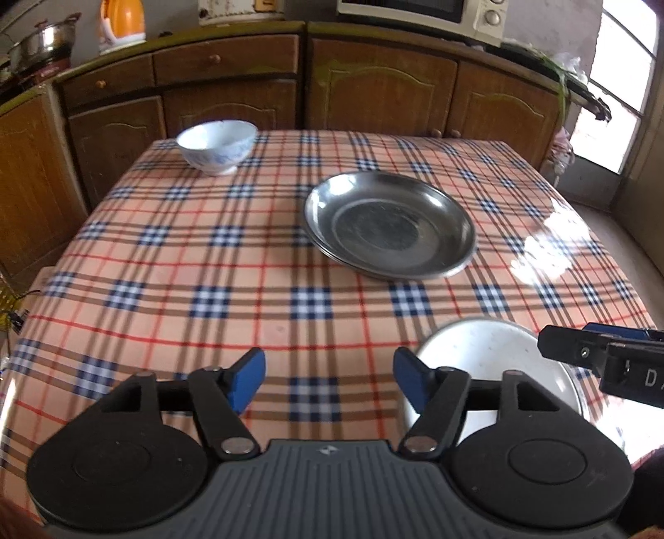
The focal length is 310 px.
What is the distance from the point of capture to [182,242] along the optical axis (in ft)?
1.14

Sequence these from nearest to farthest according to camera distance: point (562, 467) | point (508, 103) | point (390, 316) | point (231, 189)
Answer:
point (562, 467), point (390, 316), point (231, 189), point (508, 103)

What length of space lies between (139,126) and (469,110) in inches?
36.41

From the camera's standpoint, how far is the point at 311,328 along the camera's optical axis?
0.931ft

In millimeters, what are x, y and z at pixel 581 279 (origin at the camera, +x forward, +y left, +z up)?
(358, -382, 4)

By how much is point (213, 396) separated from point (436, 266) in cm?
29.5

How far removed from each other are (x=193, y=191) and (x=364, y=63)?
0.53 m

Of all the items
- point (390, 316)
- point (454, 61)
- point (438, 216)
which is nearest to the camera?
point (390, 316)

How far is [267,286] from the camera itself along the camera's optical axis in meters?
0.31

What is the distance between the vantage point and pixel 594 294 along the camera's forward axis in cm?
33.7

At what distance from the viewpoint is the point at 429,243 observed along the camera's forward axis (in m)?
0.37

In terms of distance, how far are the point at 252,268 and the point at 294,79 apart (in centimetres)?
59.8

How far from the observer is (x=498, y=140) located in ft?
2.45

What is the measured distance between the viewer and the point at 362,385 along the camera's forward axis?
0.25 metres

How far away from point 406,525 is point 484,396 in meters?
0.06

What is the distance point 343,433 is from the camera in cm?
21.6

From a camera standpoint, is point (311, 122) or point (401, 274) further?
point (311, 122)

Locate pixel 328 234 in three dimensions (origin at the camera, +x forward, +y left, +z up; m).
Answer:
(0.357, 0.002, 0.055)

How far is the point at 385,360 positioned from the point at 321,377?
58mm

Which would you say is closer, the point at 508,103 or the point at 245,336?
the point at 245,336

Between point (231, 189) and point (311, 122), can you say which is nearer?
point (231, 189)

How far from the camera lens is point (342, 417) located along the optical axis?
0.23m

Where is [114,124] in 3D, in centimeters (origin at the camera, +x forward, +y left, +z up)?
(65.5, 63.6, 46.5)
